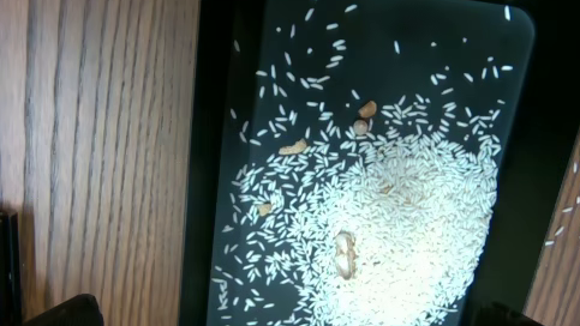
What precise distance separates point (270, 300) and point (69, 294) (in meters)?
0.132

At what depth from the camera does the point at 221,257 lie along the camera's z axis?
24.4 cm

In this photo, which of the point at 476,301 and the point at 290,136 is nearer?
the point at 290,136

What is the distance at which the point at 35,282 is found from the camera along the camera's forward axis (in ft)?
0.813

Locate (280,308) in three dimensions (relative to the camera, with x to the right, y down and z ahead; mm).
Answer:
(-6, 96, 251)

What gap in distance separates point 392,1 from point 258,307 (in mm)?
201

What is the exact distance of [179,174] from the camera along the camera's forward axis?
23.4 centimetres

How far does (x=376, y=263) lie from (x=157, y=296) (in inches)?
5.64

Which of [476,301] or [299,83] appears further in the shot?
[476,301]

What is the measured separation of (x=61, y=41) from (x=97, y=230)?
113mm

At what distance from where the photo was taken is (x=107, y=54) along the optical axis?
22.0 cm

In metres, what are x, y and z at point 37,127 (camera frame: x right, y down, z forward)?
(-0.148, -0.021, 0.228)

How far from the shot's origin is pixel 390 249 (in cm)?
24.4

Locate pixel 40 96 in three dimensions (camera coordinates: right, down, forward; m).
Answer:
(-0.144, -0.038, 0.224)

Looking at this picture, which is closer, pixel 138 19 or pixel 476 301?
pixel 138 19

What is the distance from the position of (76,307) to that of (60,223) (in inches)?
7.22

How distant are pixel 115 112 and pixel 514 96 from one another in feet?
0.758

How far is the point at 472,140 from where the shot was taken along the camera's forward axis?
0.758ft

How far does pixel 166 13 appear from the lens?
216mm

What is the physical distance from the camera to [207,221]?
0.239 meters

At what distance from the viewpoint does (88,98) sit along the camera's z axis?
0.738ft
